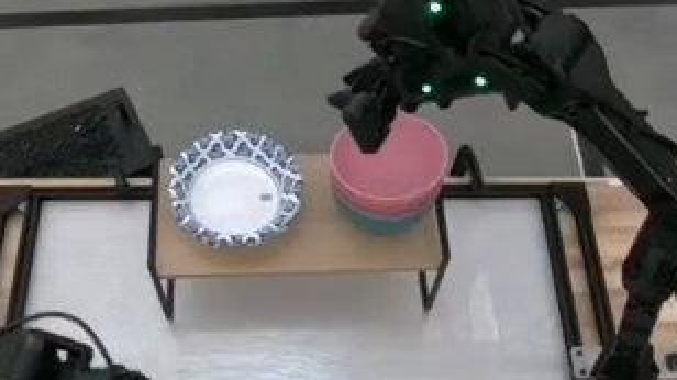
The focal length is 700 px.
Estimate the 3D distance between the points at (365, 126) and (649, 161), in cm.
25.8
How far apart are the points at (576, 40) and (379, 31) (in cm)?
17.5
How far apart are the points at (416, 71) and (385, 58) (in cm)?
3.8
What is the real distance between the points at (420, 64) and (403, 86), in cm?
3.3
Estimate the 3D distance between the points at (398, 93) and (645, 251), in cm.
28.8
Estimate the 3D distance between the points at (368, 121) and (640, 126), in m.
0.245
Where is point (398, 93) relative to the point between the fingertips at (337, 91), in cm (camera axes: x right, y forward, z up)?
5.6, -8.4, -2.6
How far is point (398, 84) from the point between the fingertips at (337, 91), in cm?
10.8
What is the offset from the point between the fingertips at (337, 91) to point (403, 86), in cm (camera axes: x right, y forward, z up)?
5.9, -9.3, -2.2
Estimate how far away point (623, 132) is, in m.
0.617
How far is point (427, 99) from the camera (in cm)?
70.6
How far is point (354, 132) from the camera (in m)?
0.697
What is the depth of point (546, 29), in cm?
60.0
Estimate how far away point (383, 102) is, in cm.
71.0
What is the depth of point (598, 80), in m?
0.609
